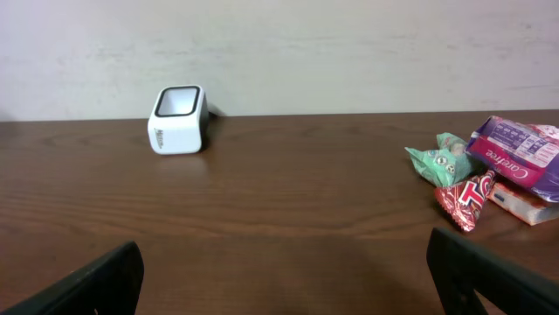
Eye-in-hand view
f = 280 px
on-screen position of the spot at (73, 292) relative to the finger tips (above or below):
Below.
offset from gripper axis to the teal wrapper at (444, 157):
8.6 inches to the right, 3.4 inches down.
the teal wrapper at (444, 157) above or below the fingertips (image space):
Above.
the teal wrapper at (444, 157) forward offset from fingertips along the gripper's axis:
10.5 inches.
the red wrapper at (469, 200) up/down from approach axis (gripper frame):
3.9 inches down.
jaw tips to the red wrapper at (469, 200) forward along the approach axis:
7.4 inches.
